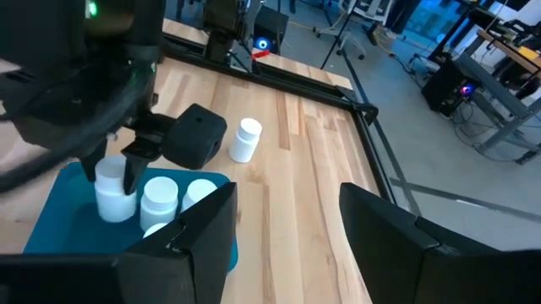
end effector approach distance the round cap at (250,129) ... 32.0 cm.
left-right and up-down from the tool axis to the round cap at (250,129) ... Left by 4.0 cm, down by 6.6 cm.
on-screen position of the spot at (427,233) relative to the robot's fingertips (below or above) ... Below.
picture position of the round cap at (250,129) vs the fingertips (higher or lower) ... Higher.
